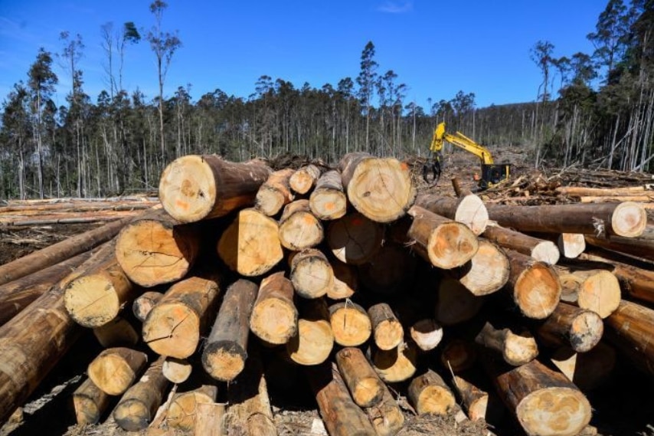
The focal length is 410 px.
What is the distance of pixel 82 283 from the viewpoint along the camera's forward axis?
10.2 feet

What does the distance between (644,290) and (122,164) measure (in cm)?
4485

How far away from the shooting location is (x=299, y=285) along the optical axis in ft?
10.3

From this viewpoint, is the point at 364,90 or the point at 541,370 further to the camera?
the point at 364,90

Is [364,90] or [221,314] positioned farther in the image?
[364,90]

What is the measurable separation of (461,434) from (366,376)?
3.13 feet

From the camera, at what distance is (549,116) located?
6456 cm

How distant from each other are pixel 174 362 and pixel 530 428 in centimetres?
273

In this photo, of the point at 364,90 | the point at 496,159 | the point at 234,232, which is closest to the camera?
the point at 234,232

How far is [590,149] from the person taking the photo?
43.8 m

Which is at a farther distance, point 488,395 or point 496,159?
point 496,159

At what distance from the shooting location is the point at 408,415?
384 centimetres

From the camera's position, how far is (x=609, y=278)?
11.2 ft

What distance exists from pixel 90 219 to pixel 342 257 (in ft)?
29.7

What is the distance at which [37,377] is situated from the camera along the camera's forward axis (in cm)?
294

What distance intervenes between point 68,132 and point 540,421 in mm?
55561

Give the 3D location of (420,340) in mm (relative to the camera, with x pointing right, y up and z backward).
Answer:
(830, -1093, -3666)

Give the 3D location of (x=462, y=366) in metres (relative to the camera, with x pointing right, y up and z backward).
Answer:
(1.30, -1.42, -3.93)

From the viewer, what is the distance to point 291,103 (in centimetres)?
6081

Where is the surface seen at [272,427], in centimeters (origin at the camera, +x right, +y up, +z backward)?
(-41, -158, -311)

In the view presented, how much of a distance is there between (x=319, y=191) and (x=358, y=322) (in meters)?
1.23

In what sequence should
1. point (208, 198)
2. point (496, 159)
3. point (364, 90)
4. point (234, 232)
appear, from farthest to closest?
point (364, 90)
point (496, 159)
point (234, 232)
point (208, 198)

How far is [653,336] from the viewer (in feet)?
10.2
